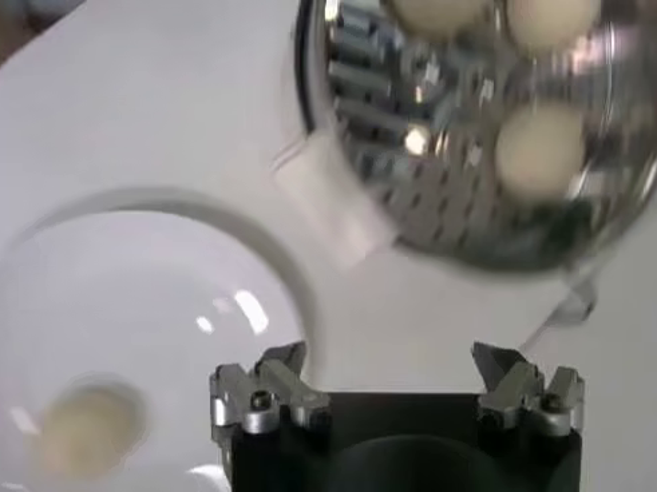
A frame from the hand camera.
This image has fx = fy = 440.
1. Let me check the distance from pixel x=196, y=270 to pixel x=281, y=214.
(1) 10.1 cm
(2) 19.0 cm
1
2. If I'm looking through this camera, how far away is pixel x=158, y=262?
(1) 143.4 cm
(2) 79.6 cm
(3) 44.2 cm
3
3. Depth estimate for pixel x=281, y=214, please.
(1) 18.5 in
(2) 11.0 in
1
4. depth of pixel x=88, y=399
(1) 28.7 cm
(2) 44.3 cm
2
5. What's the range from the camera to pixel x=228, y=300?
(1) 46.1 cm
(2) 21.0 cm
1
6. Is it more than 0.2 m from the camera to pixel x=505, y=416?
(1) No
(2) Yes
1
